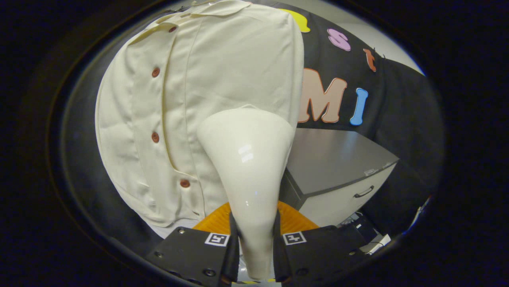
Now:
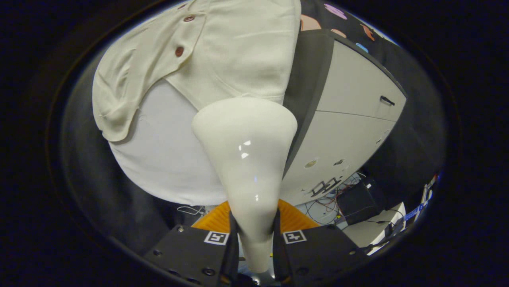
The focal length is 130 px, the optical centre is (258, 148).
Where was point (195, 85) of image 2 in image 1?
hidden
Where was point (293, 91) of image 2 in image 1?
hidden
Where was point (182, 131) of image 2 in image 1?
hidden
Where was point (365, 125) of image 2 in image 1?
[340, 211]
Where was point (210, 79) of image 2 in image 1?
hidden
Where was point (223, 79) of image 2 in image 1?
hidden
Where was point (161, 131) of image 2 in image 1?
hidden
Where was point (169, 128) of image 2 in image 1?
hidden
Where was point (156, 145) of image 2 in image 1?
hidden
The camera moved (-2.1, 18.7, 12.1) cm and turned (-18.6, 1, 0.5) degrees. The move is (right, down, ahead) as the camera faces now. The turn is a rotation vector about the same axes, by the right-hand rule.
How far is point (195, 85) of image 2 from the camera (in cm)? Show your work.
Same point in image 1: hidden, so can't triangulate
Depth ≈ 12.8 cm
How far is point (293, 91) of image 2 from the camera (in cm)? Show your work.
Same point in image 1: hidden, so can't triangulate
Depth ≈ 18.8 cm
